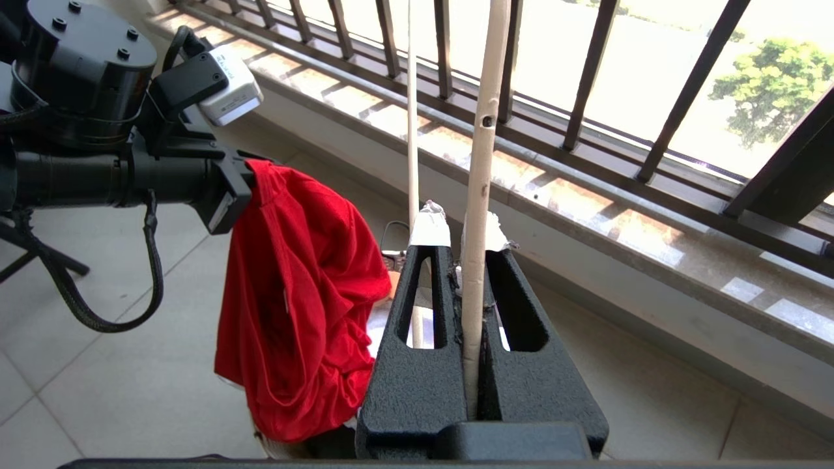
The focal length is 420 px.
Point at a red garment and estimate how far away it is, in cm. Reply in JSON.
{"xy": [308, 281], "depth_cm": 44.0}
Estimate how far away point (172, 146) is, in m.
0.30
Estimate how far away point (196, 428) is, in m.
0.86
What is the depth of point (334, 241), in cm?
48.2
